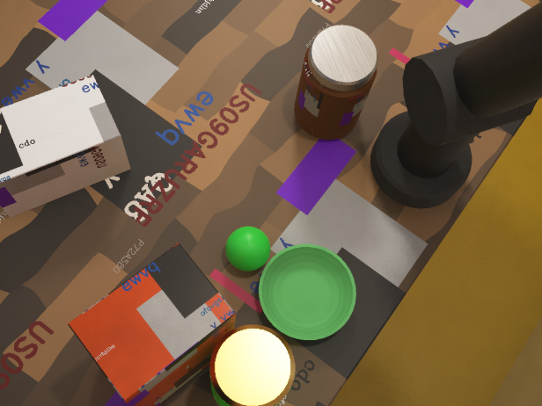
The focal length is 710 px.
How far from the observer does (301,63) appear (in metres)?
0.77

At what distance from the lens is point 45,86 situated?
0.74 metres

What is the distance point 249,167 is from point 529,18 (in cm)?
34.9

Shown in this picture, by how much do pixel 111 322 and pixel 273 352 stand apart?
0.413 feet

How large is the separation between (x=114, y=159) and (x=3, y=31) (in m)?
0.21

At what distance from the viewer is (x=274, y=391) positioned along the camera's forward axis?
1.754 feet

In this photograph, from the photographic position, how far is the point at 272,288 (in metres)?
0.68

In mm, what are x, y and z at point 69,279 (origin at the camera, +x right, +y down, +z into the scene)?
(-192, 73, 676)

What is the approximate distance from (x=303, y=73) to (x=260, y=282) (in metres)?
0.20

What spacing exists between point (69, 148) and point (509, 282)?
3.293 ft

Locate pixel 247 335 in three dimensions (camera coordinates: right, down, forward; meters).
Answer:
(-0.018, 0.103, 0.548)

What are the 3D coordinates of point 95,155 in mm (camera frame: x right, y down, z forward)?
(-163, -44, 656)

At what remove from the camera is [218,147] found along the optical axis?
28.86 inches

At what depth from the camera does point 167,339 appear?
19.83 inches

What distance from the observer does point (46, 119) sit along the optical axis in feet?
2.11

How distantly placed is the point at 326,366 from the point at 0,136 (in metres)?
0.36

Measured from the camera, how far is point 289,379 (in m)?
0.54

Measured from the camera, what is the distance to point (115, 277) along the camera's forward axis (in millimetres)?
679
